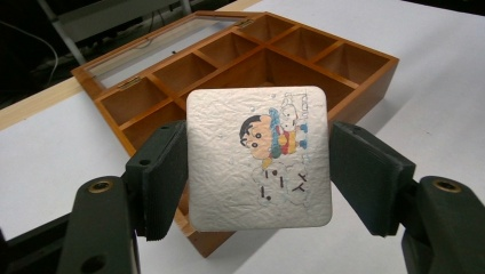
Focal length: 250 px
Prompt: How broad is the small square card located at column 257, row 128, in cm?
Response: It's about 5.3 centimeters across.

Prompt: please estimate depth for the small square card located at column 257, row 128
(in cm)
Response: Depth: 9.4 centimeters.

